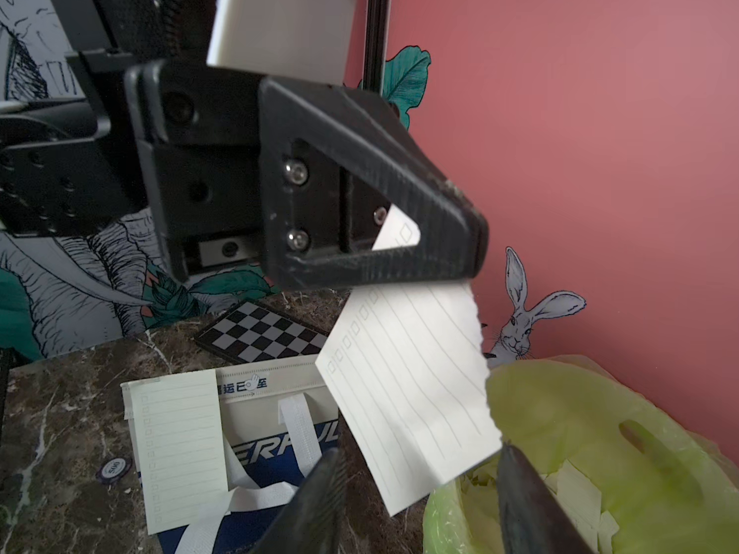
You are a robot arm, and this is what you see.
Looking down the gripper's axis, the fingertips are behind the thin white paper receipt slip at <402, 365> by 23 millimeters.
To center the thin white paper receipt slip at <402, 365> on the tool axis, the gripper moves 5 millimeters left and 14 millimeters up.
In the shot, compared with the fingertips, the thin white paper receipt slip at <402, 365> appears higher.
